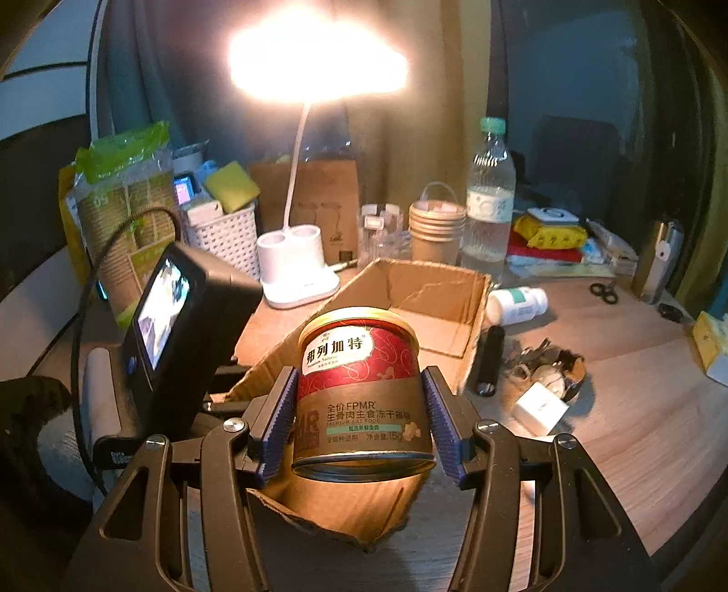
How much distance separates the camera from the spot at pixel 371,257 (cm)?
It's about 36.1 centimetres away.
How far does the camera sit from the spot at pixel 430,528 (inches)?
Around 5.3 inches.
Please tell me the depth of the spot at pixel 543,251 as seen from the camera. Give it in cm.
The depth is 40.5 centimetres.
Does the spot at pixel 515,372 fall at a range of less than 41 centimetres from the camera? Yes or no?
yes
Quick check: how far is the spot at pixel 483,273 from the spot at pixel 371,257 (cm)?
About 15.4 centimetres apart.
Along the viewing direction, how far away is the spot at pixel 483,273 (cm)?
It's roughly 35.1 centimetres from the lens.
